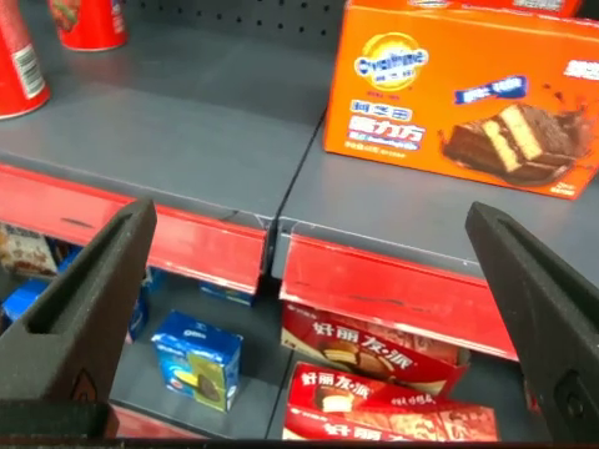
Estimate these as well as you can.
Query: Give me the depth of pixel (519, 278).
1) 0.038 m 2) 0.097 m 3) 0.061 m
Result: 2
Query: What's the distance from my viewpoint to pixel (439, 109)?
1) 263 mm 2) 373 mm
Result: 1
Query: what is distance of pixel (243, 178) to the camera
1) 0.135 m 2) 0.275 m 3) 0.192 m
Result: 2
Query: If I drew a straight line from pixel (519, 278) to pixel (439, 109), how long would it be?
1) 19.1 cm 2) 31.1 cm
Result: 1
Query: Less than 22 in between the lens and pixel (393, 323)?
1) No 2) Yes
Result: 2
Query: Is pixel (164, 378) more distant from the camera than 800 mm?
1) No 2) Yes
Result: 1
